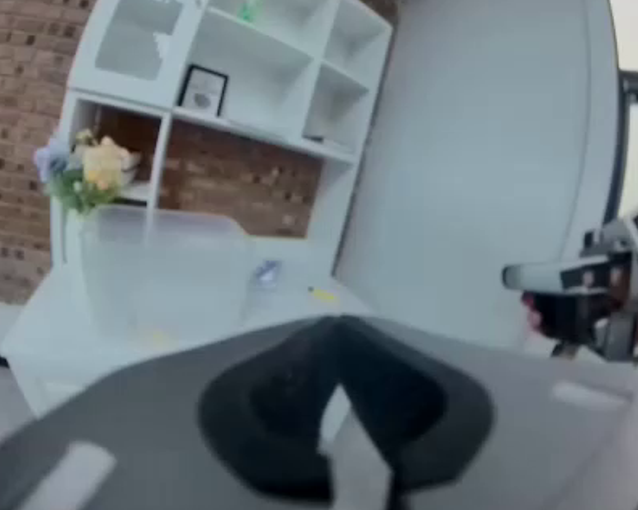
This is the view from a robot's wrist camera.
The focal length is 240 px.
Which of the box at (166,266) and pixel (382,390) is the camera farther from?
the box at (166,266)
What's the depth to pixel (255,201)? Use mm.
1096 mm
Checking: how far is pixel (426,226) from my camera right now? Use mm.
1049 mm
